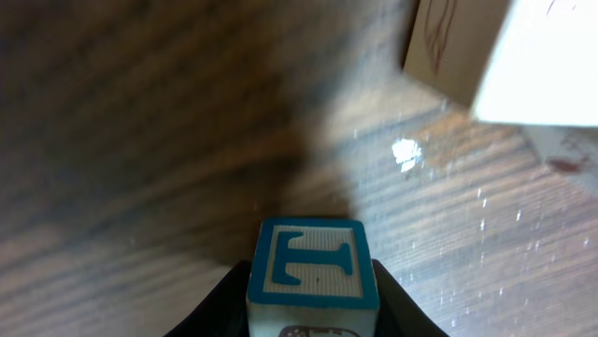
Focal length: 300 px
(1) From this vantage point, how far off is the point at (554,282)? Report lengths in cm.
Solution: 12.8 centimeters.
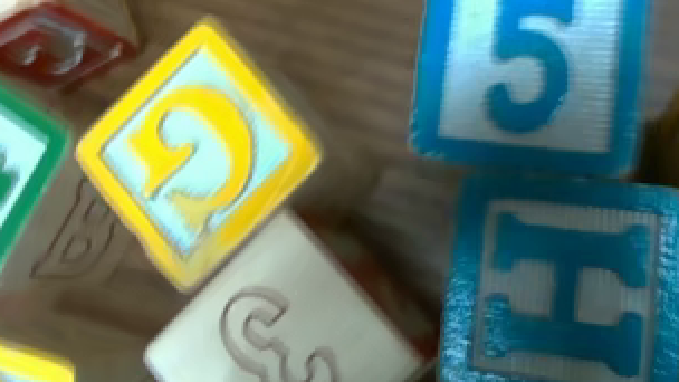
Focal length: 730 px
(2) From this vantage point, how far off is the point at (470,280)? Report lengths in cm.
Solution: 9.0 centimeters.
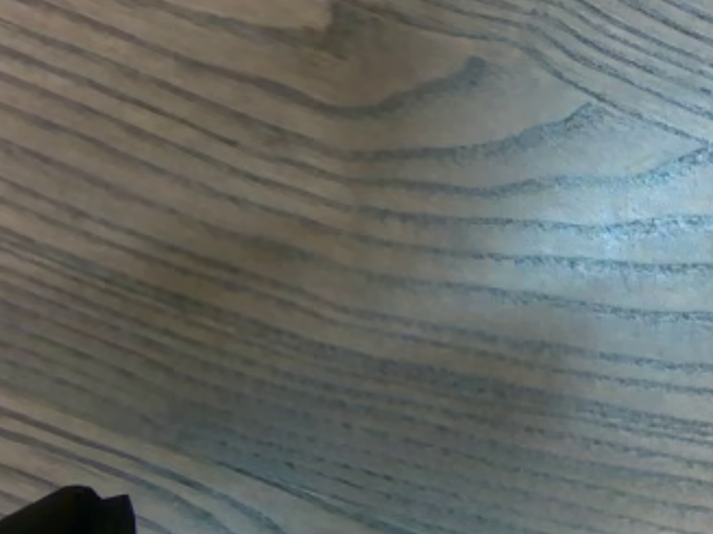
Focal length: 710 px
(3) From this vantage point, how far off is the point at (615,129)? Report lengths in cm.
Solution: 17.2 centimeters.
